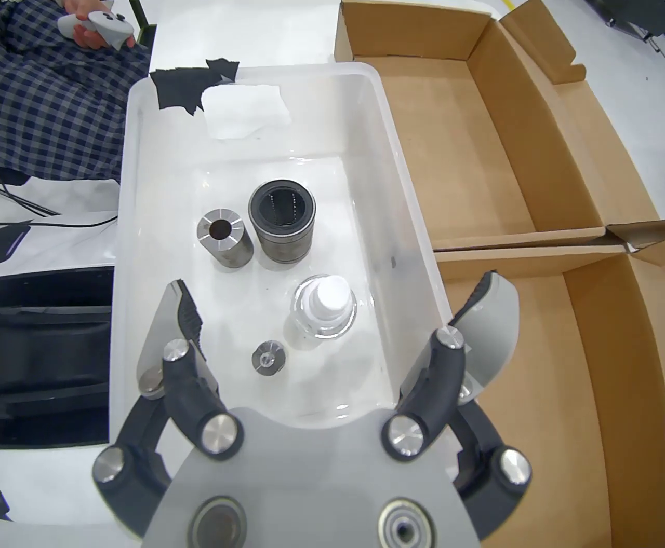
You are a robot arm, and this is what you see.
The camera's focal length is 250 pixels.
camera to the small round metal stud distance pls
=> Approx. 18.0 centimetres
will need to grip the small round metal stud, how wide is it
=> Approx. 2.5 centimetres
Based on this photo, what's the distance between the dark bore at column 222, row 234 and the small round metal stud at column 268, row 357?
=> Approx. 10.9 centimetres
